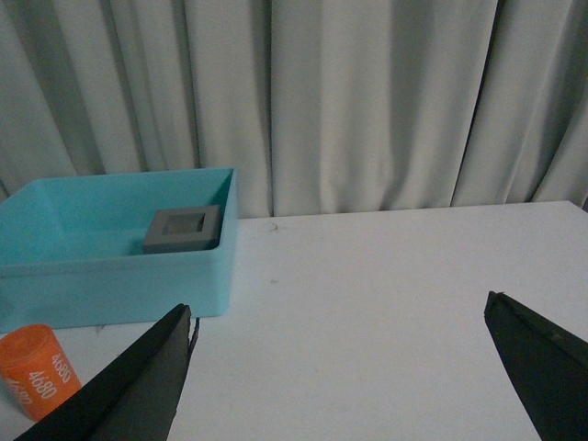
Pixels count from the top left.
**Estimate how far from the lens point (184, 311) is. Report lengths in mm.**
That's 95 millimetres.

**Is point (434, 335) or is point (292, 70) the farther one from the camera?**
Point (292, 70) is further.

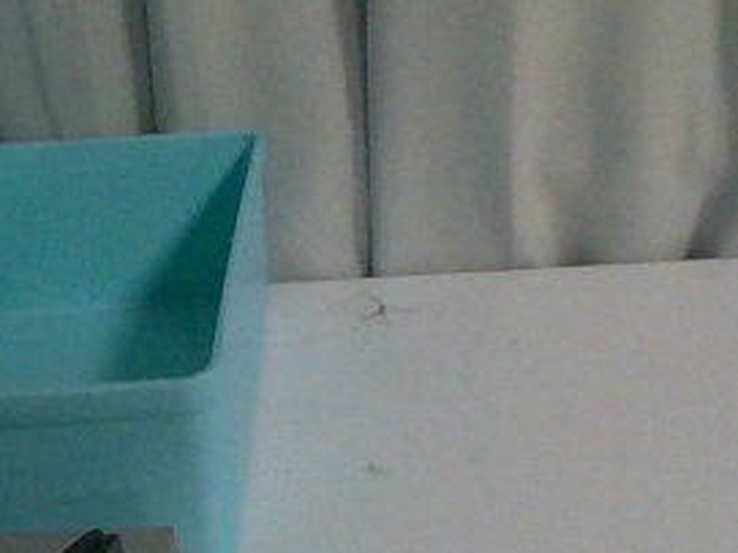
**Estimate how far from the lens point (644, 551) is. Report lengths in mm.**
That's 441 millimetres.

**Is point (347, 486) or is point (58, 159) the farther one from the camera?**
Point (58, 159) is further.

